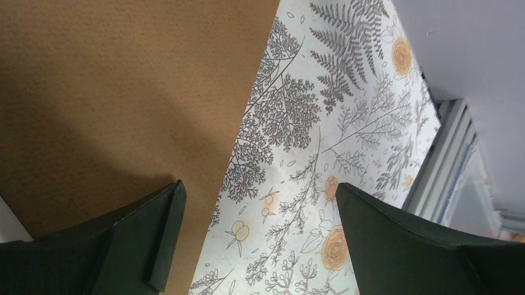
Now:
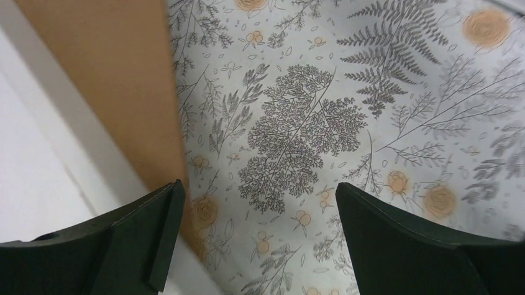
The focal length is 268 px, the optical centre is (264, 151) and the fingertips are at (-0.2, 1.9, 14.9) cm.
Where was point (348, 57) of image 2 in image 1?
[317, 31]
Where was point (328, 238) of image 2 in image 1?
[264, 254]
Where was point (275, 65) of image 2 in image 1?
out of view
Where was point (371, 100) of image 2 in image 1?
[327, 93]
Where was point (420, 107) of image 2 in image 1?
[358, 114]
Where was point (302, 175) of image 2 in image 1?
[247, 171]
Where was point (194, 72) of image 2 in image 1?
out of view
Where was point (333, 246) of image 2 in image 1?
[267, 263]
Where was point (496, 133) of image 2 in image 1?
[391, 151]
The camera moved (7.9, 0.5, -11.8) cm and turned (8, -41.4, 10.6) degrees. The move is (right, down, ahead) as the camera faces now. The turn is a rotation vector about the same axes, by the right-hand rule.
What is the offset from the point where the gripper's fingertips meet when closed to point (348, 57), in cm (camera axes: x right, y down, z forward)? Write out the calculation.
Same point in image 1: (317, 31)
Lens distortion: small
Without the rotation = (317, 31) rotated by (-8, 41.4, -10.6) degrees = (555, -8)
Shift in x = 555 − 348 = 207 px
Pixels from centre = 555 − 264 = 291 px
Depth = (focal length × move right − pixels from centre × move ahead) ÷ shift = (268 × 7.9 − 291 × (-11.8)) ÷ 207 = (2117.2 − (-3433.8)) ÷ 207 = 5551 ÷ 207 = 26.8 cm
Right of the camera = (x − centre x) × depth ÷ focal length = (348 − 264) × 26.8 ÷ 268 = 8.4 cm
Down from the camera = (y − centre y) × depth ÷ focal length = (57 − 151) × 26.8 ÷ 268 = -9.4 cm
From the fingertips = (right, down, depth) − fingertips = (8.4, -9.4, 26.8) − (-0.2, 1.9, 14.9) = (8.6, -11.3, 11.9) cm
Between the fingers? no
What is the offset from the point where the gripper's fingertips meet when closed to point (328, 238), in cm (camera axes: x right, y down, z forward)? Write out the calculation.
Same point in image 1: (264, 254)
Lens distortion: small
Without the rotation = (264, 254) rotated by (-8, 41.4, -10.6) degrees = (550, 326)
Shift in x = 550 − 328 = 222 px
Pixels from centre = 550 − 264 = 286 px
Depth = (focal length × move right − pixels from centre × move ahead) ÷ shift = (268 × 7.9 − 286 × (-11.8)) ÷ 222 = (2117.2 − (-3374.8)) ÷ 222 = 5492 ÷ 222 = 24.7 cm
Right of the camera = (x − centre x) × depth ÷ focal length = (328 − 264) × 24.7 ÷ 268 = 5.9 cm
Down from the camera = (y − centre y) × depth ÷ focal length = (238 − 151) × 24.7 ÷ 268 = 8.0 cm
From the fingertips = (right, down, depth) − fingertips = (5.9, 8.0, 24.7) − (-0.2, 1.9, 14.9) = (6.1, 6.1, 9.8) cm
Between the fingers? no
